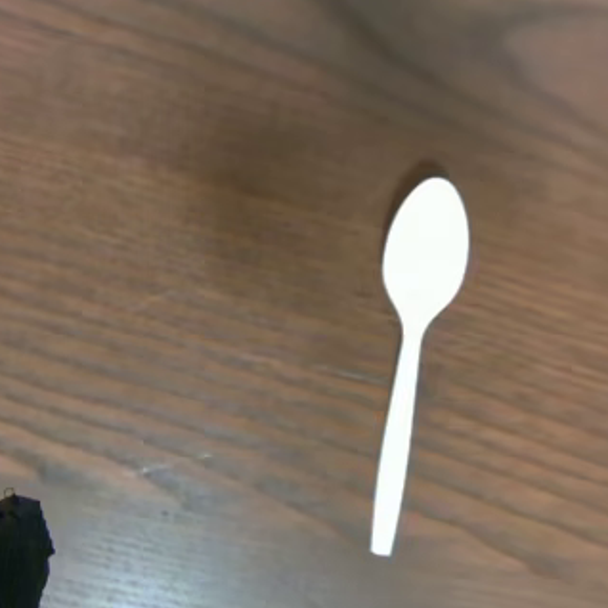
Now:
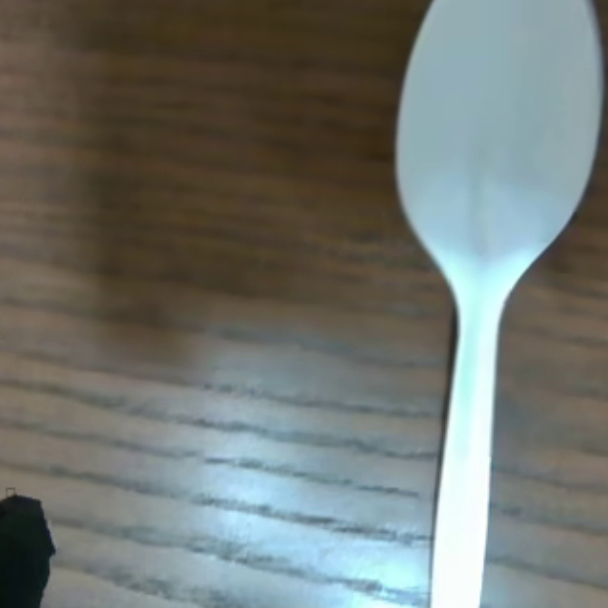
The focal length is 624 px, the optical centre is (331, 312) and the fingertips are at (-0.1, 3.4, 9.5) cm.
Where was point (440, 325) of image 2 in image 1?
[393, 339]
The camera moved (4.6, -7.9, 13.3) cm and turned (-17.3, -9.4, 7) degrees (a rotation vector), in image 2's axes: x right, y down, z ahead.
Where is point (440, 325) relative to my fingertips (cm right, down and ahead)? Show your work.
Same point in image 1: (393, 339)
Lens distortion: small
Without the rotation = (393, 339) rotated by (17.3, 9.4, -7) degrees = (495, 130)
Disparity in y = 130 - 325 = -195 px
Pixels from centre = 130 - 312 = -182 px
Depth = (focal length · move down - pixels from centre · move ahead) / disparity = (624 · (-7.9) - (-182) · 13.3) / (-195) = (-4929.6 - (-2420.6)) / (-195) = -2509 / (-195) = 12.9 cm
Right of the camera = (x - centre x) · depth / focal length = (440 - 331) · 12.9 / 624 = 2.3 cm
Down from the camera = (y - centre y) · depth / focal length = (325 - 312) · 12.9 / 624 = 0.3 cm
Offset = (right, down, depth) - fingertips = (2.3, 0.3, 12.9) - (-0.1, 3.4, 9.5) = (2.4, -3.1, 3.4) cm
Between the fingers? no
